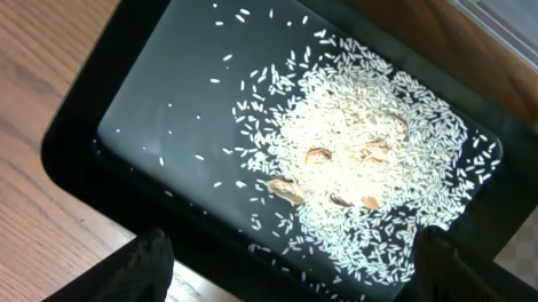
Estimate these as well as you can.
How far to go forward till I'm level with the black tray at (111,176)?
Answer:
roughly 14.4 centimetres
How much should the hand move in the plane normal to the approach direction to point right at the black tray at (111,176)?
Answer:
12.5 centimetres left and 8.1 centimetres down
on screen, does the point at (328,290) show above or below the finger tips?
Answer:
below
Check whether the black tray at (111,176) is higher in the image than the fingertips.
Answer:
yes
